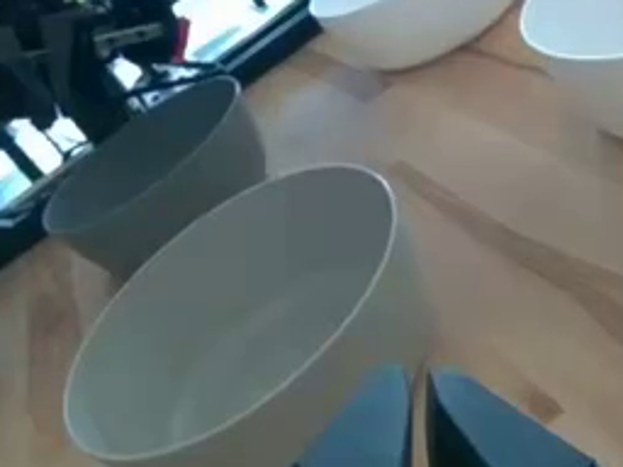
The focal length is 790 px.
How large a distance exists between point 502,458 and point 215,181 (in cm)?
42.0

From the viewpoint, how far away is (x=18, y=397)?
0.496 metres

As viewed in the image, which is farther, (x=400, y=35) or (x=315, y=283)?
(x=400, y=35)

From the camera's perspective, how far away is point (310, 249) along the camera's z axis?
0.383 meters

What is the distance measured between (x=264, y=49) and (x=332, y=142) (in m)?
0.229

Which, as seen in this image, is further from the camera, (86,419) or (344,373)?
(86,419)

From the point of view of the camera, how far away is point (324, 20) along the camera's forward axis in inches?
21.47

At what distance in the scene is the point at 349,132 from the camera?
53.0 centimetres

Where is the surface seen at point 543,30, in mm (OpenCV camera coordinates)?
(108, -94, 367)

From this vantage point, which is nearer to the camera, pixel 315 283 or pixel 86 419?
pixel 86 419

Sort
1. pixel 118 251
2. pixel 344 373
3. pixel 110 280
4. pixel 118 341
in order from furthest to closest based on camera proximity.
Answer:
pixel 110 280 → pixel 118 251 → pixel 118 341 → pixel 344 373

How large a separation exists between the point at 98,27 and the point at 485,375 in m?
0.364

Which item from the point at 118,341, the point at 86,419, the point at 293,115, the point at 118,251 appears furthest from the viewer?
the point at 293,115

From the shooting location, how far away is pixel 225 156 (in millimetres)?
488

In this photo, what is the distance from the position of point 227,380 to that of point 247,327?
0.030 meters

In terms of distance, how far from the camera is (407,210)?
0.413 metres

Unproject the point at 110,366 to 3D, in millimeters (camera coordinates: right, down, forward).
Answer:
(-89, 59, 358)

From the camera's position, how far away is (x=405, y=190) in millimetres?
429

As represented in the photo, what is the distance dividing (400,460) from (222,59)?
724 millimetres

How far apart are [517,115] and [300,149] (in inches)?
6.81

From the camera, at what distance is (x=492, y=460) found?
7.7 centimetres

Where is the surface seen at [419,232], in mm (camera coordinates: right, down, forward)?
(54, 0, 392)

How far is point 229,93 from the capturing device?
0.553 meters
